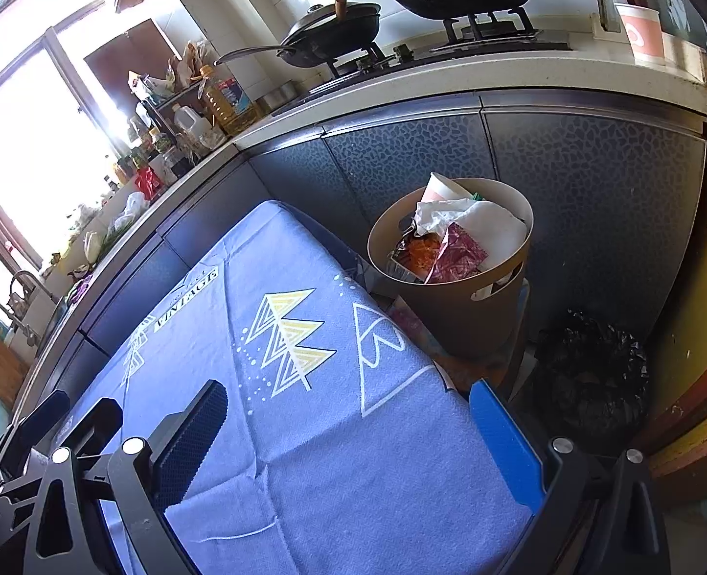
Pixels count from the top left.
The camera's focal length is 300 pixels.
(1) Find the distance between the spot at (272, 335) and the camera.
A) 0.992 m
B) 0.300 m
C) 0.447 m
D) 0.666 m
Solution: B) 0.300 m
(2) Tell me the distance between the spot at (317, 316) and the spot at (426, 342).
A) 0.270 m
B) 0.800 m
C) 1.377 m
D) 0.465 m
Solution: A) 0.270 m
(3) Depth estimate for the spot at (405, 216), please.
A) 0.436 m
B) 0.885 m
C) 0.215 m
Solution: A) 0.436 m
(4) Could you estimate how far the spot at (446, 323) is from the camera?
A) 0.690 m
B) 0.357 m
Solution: B) 0.357 m
